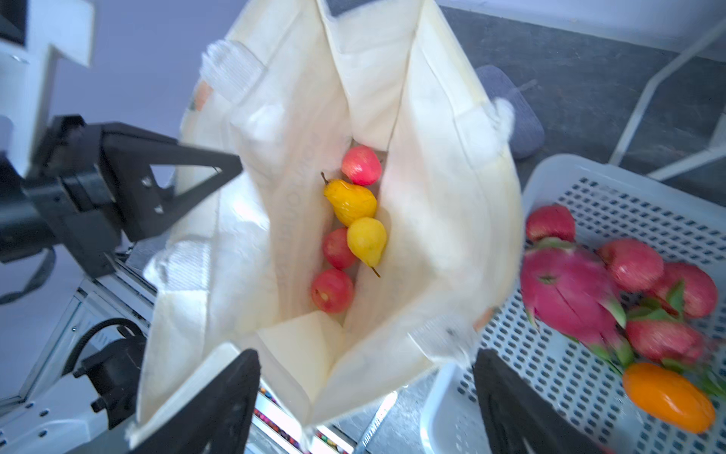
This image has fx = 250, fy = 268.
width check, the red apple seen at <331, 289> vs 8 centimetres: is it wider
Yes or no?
no
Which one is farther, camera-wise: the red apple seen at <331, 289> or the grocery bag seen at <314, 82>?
the red apple
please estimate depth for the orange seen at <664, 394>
approximately 24.9 centimetres
